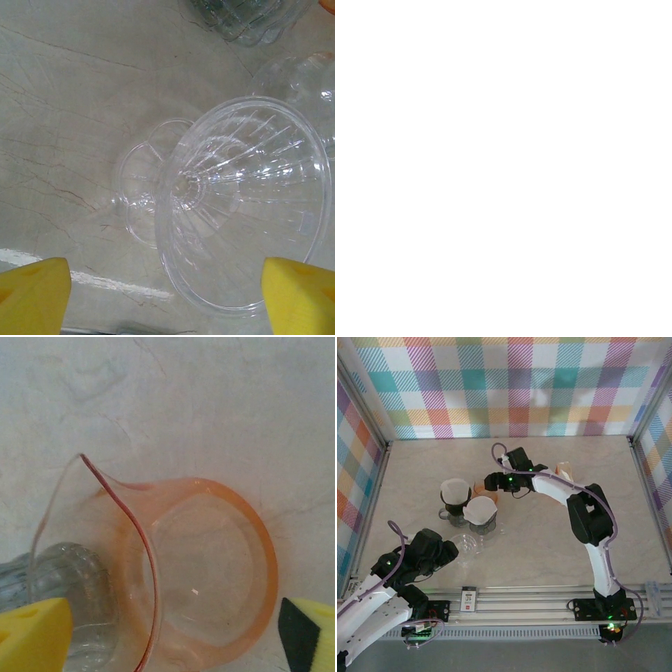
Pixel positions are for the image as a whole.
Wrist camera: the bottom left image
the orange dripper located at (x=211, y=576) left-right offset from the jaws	Right 0.022 m
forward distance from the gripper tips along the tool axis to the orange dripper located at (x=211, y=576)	0.067 m
